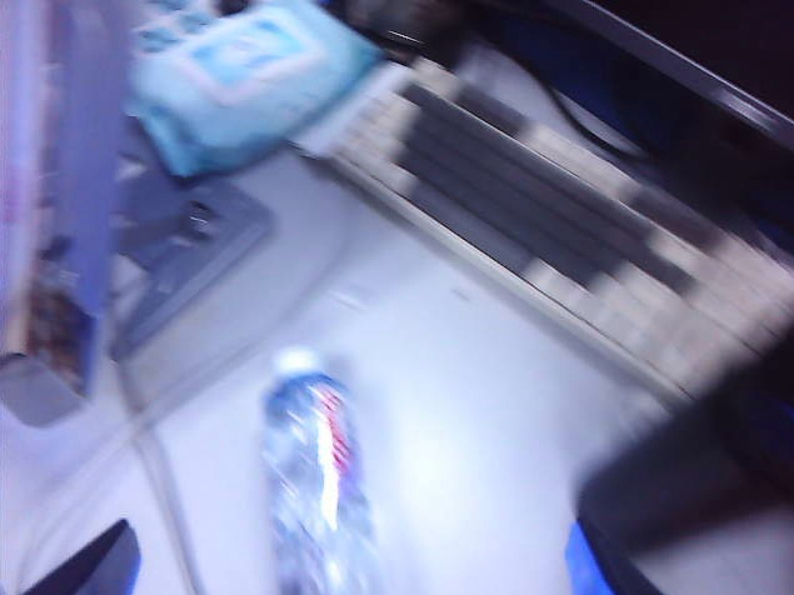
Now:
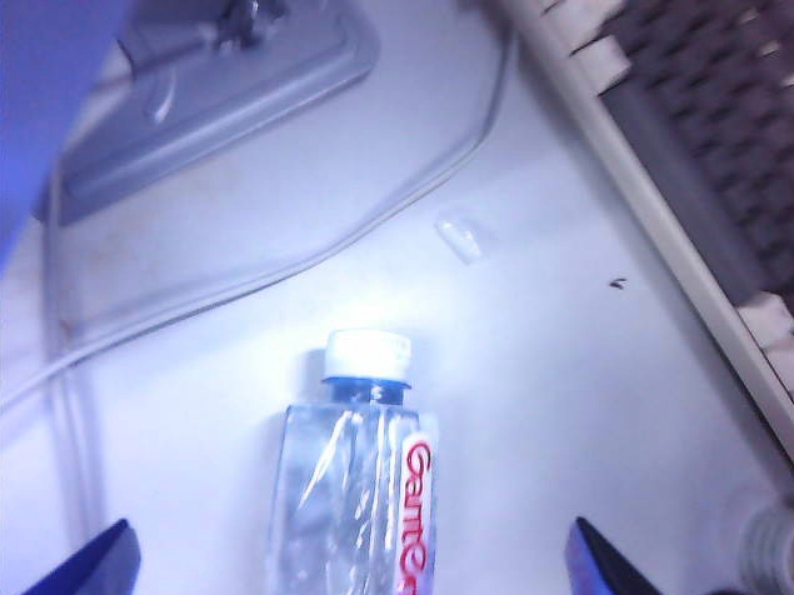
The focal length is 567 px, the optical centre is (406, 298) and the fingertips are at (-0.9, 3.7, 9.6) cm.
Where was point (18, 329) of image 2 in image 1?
[112, 416]
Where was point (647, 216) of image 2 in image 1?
[458, 250]
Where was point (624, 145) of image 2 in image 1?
[427, 217]
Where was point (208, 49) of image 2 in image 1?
[182, 249]
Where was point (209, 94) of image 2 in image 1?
[188, 270]
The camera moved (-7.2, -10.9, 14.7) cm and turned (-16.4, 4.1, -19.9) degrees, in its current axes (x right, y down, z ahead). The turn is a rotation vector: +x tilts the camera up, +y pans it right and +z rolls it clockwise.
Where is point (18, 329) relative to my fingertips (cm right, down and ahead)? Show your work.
Same point in image 1: (112, 416)
Lens distortion: small
Corrected for the turn = (112, 416) rotated by (16.4, -4.1, 19.9) degrees = (61, 137)
Shift in y = 137 − 329 = -192 px
Pixels from centre = 137 − 298 = -161 px
Depth = (focal length × move down − pixels from centre × move ahead) ÷ shift = (567 × (-10.9) − (-161) × 14.7) ÷ (-192) = (-6180.3 − (-2366.7)) ÷ (-192) = -3813.6 ÷ (-192) = 19.9 cm
Right of the camera = (x − centre x) × depth ÷ focal length = (18 − 406) × 19.9 ÷ 567 = -13.6 cm
Down from the camera = (y − centre y) × depth ÷ focal length = (329 − 298) × 19.9 ÷ 567 = 1.1 cm
From the fingertips = (right, down, depth) − fingertips = (-13.6, 1.1, 19.9) − (-0.9, 3.7, 9.6) = (-12.7, -2.6, 10.3) cm
Between the fingers? no
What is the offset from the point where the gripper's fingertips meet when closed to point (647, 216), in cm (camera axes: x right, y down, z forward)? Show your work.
Same point in image 1: (458, 250)
Lens distortion: small
Corrected for the turn = (458, 250) rotated by (16.4, -4.1, 19.9) degrees = (463, 97)
Shift in x = 463 − 647 = -184 px
Pixels from centre = 463 − 406 = 57 px
Depth = (focal length × move right − pixels from centre × move ahead) ÷ shift = (567 × (-7.2) − 57 × 14.7) ÷ (-184) = (-4082.4 − 837.9) ÷ (-184) = -4920.3 ÷ (-184) = 26.7 cm
Right of the camera = (x − centre x) × depth ÷ focal length = (647 − 406) × 26.7 ÷ 567 = 11.3 cm
Down from the camera = (y − centre y) × depth ÷ focal length = (216 − 298) × 26.7 ÷ 567 = -3.9 cm
From the fingertips = (right, down, depth) − fingertips = (11.3, -3.9, 26.7) − (-0.9, 3.7, 9.6) = (12.2, -7.6, 17.1) cm
Between the fingers? no
